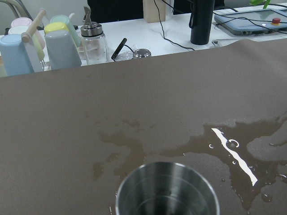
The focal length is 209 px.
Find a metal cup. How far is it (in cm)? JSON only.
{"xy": [167, 190], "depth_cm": 20.7}
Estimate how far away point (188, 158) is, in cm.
25.8
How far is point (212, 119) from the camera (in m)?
0.311
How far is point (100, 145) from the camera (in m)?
0.282
